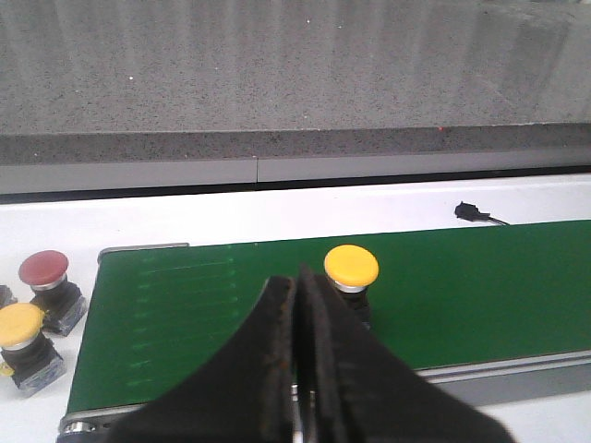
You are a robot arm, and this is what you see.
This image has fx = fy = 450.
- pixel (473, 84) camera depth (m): 0.696
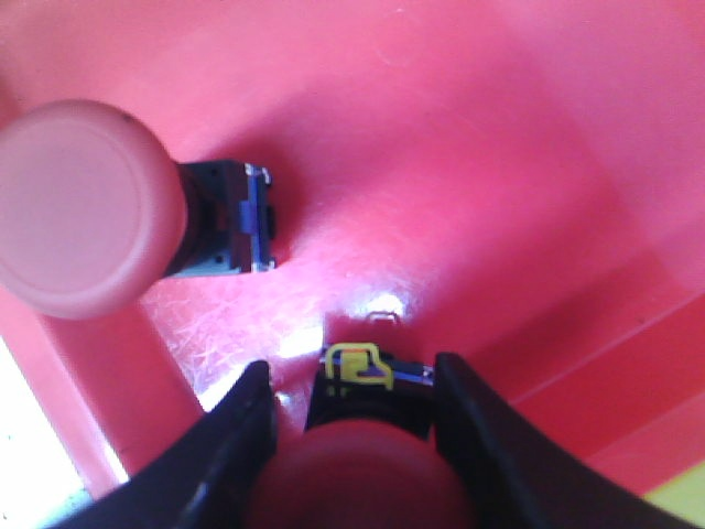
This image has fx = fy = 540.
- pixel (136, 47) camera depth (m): 0.177
